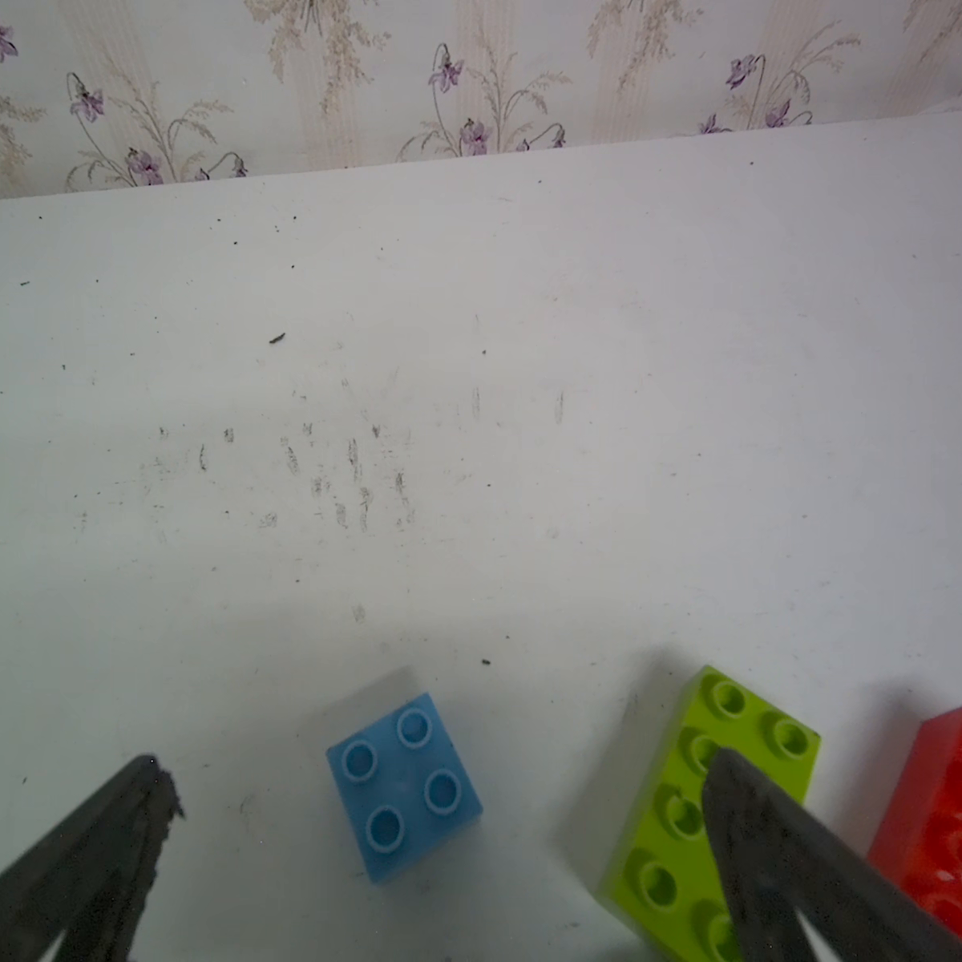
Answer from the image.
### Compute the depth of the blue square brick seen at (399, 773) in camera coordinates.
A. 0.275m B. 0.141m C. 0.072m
B

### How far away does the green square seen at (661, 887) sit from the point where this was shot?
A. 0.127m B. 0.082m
A

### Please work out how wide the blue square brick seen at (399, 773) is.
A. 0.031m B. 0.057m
A

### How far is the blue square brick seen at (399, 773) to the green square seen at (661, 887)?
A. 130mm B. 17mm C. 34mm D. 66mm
D

